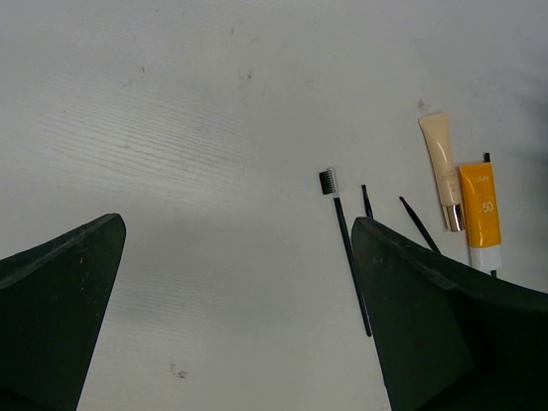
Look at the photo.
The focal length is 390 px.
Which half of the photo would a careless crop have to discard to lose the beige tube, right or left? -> Right
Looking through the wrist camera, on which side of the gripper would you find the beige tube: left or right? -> Right
